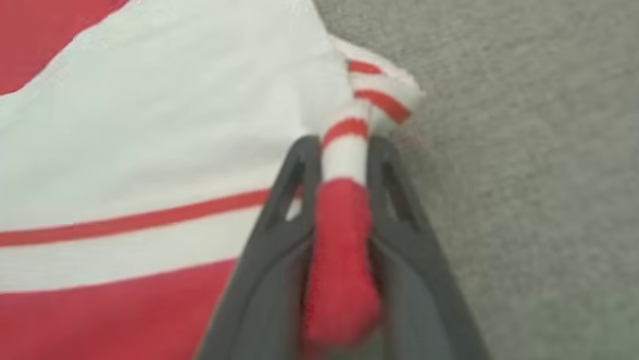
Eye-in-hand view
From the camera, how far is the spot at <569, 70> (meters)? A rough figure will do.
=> roughly 0.12 m
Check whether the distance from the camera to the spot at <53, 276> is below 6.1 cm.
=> no
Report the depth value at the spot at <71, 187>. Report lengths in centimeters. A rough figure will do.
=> roughly 15 cm
